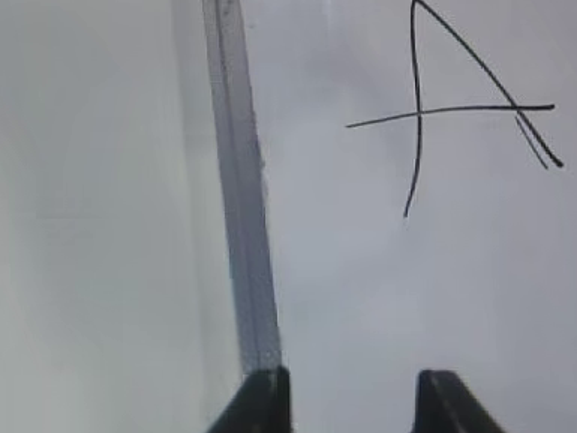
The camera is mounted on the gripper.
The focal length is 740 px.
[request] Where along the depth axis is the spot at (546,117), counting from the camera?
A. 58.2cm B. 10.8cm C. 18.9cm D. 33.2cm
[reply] D
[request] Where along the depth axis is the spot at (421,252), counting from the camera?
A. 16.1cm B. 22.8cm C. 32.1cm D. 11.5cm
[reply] C
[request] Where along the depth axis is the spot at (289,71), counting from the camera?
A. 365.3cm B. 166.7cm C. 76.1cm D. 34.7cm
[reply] D
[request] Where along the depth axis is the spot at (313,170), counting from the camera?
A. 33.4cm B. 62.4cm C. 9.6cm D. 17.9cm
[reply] A
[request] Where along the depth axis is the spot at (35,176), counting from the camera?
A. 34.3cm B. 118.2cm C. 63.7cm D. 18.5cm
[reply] A
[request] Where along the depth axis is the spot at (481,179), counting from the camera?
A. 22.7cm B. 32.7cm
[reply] B
